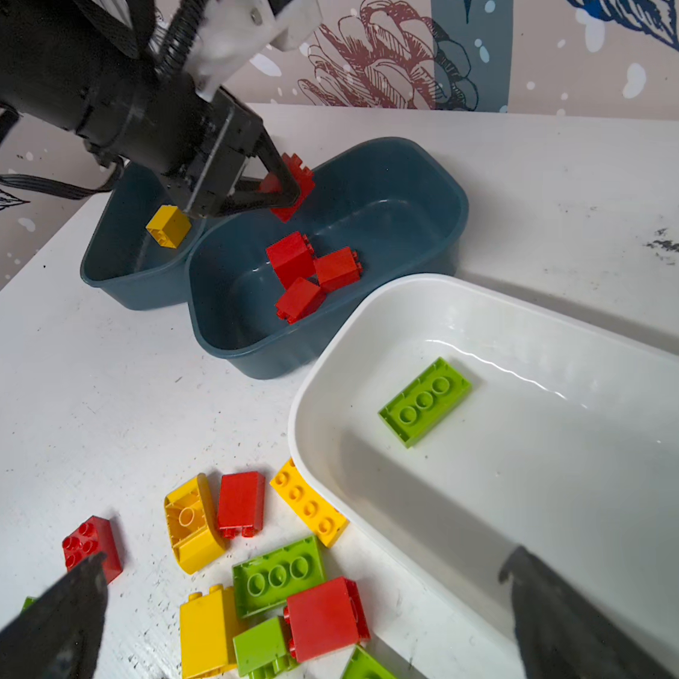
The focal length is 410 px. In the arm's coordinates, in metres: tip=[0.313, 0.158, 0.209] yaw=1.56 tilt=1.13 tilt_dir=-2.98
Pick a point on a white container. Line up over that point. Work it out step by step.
White container: at (607, 455)
Going straight down, the gripper lands at: (414, 625)
Offset right in the picture ≈ 0.132 m
Offset up in the picture ≈ 0.079 m
Picture right, in the arm's axes = (cos(yaw), sin(yaw)) = (cos(1.56), sin(1.56)) = (0.011, 1.000)
Picture up, in the arm's axes = (-sin(yaw), cos(yaw)) = (-1.000, 0.011)
Move = offset right × picture right + offset up × picture up = 0.132 × (0.011, 1.000) + 0.079 × (-1.000, 0.011) = (-0.078, 0.133) m
New position = tip + move = (0.313, 0.158) + (-0.078, 0.133) = (0.235, 0.291) m
Distance to move = √((-0.078)² + 0.133²) = 0.154 m
Lined up already (within 0.02 m)? 0.154 ≥ 0.02, so no
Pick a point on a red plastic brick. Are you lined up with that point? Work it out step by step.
Red plastic brick: at (321, 613)
Going straight down, the gripper lands at: (414, 625)
Offset right in the picture ≈ -0.049 m
Offset up in the picture ≈ 0.005 m
Picture right, in the arm's axes = (cos(yaw), sin(yaw)) = (cos(1.56), sin(1.56)) = (0.011, 1.000)
Picture up, in the arm's axes = (-sin(yaw), cos(yaw)) = (-1.000, 0.011)
Move = offset right × picture right + offset up × picture up = -0.049 × (0.011, 1.000) + 0.005 × (-1.000, 0.011) = (-0.006, -0.049) m
New position = tip + move = (0.313, 0.158) + (-0.006, -0.049) = (0.307, 0.109) m
Distance to move = √((-0.006)² + (-0.049)²) = 0.049 m
Lined up (within 0.02 m)? 0.049 ≥ 0.02, so no
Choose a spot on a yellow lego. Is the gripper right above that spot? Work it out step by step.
Yellow lego: at (294, 495)
Going straight down, the gripper lands at: (414, 625)
Offset right in the picture ≈ -0.075 m
Offset up in the picture ≈ 0.077 m
Picture right, in the arm's axes = (cos(yaw), sin(yaw)) = (cos(1.56), sin(1.56)) = (0.011, 1.000)
Picture up, in the arm's axes = (-sin(yaw), cos(yaw)) = (-1.000, 0.011)
Move = offset right × picture right + offset up × picture up = -0.075 × (0.011, 1.000) + 0.077 × (-1.000, 0.011) = (-0.078, -0.074) m
New position = tip + move = (0.313, 0.158) + (-0.078, -0.074) = (0.235, 0.084) m
Distance to move = √((-0.078)² + (-0.074)²) = 0.108 m
Lined up (within 0.02 m)? 0.108 ≥ 0.02, so no
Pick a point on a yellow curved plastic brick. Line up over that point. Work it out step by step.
Yellow curved plastic brick: at (197, 543)
Going straight down, the gripper lands at: (414, 625)
Offset right in the picture ≈ -0.147 m
Offset up in the picture ≈ 0.049 m
Picture right, in the arm's axes = (cos(yaw), sin(yaw)) = (cos(1.56), sin(1.56)) = (0.011, 1.000)
Picture up, in the arm's axes = (-sin(yaw), cos(yaw)) = (-1.000, 0.011)
Move = offset right × picture right + offset up × picture up = -0.147 × (0.011, 1.000) + 0.049 × (-1.000, 0.011) = (-0.051, -0.146) m
New position = tip + move = (0.313, 0.158) + (-0.051, -0.146) = (0.262, 0.012) m
Distance to move = √((-0.051)² + (-0.146)²) = 0.155 m
Lined up already (within 0.02 m)? 0.155 ≥ 0.02, so no
